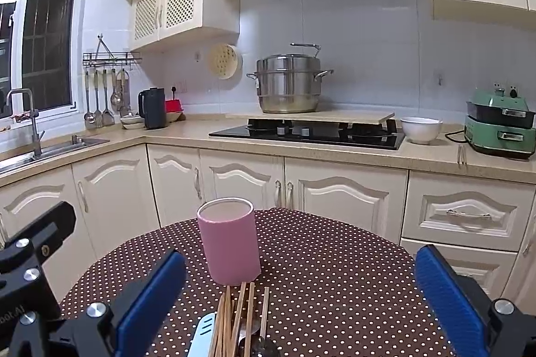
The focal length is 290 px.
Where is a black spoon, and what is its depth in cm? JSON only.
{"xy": [266, 354], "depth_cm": 25.7}
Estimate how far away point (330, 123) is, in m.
1.116
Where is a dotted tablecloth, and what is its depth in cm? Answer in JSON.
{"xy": [345, 276], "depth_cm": 40.1}
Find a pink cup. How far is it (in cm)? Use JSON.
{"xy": [229, 241], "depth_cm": 36.4}
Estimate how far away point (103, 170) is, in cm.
108.5
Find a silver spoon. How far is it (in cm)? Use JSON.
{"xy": [242, 338], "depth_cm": 27.7}
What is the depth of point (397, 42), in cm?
118.7
